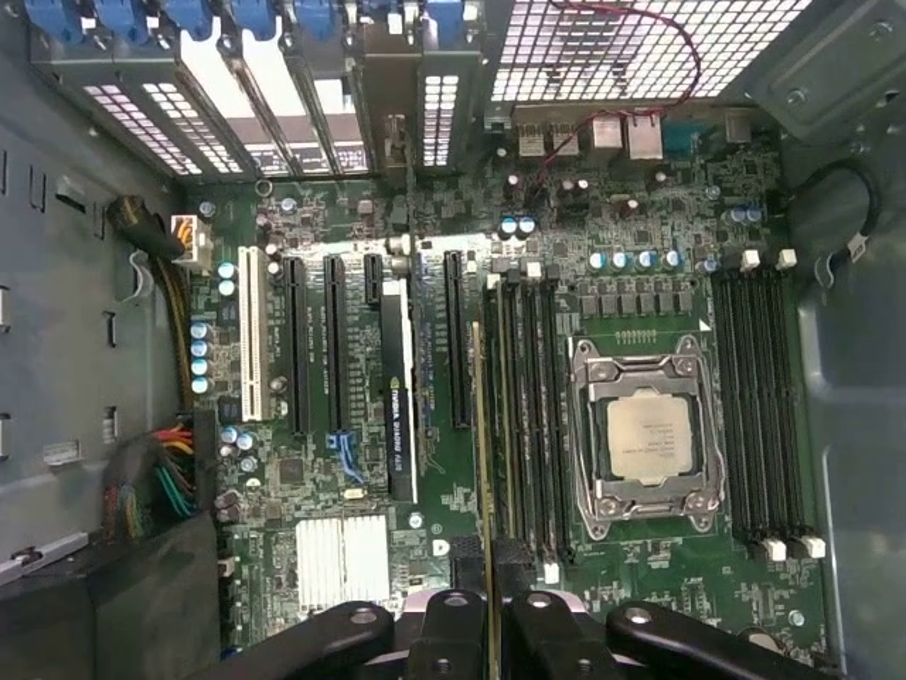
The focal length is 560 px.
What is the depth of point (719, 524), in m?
0.29
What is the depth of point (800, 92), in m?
0.24
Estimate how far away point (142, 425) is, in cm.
24.5
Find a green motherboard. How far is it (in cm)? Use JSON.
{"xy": [425, 554], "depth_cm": 28.4}
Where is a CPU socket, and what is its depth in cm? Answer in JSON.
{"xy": [647, 441], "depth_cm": 28.6}
